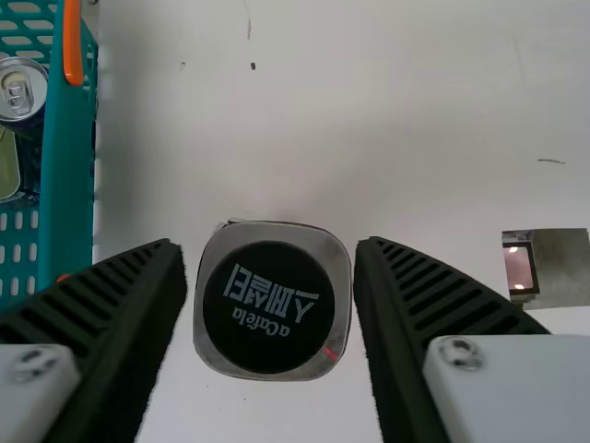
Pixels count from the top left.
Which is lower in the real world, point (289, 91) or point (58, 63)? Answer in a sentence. It's point (289, 91).
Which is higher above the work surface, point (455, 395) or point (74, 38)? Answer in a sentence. It's point (455, 395).
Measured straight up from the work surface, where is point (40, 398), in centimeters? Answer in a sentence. It's 21.3cm up.
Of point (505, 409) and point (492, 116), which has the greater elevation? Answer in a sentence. It's point (505, 409).
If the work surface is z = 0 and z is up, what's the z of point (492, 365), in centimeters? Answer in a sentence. Its height is 21.1cm.
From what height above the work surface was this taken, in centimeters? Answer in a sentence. It's 27.7cm up.
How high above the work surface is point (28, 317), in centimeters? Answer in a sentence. It's 19.0cm up.
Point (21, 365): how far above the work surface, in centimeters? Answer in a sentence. It's 20.8cm up.
